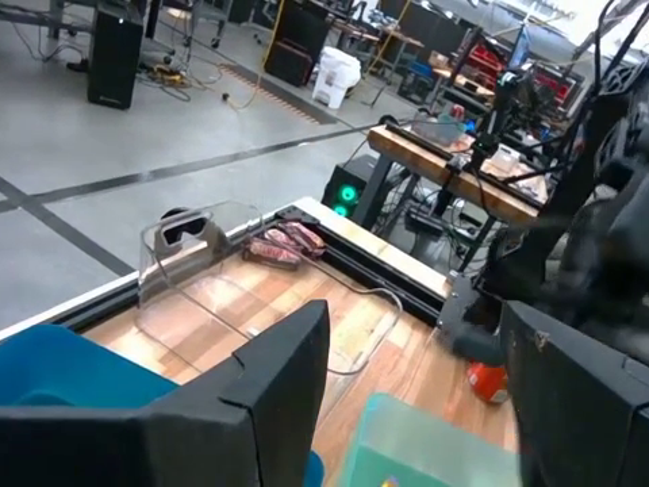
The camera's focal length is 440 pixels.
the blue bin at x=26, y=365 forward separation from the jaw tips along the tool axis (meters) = 0.188
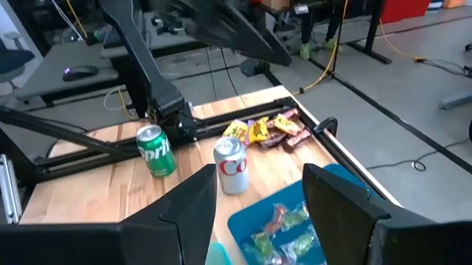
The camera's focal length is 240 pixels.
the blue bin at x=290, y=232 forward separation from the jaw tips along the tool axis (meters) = 0.249
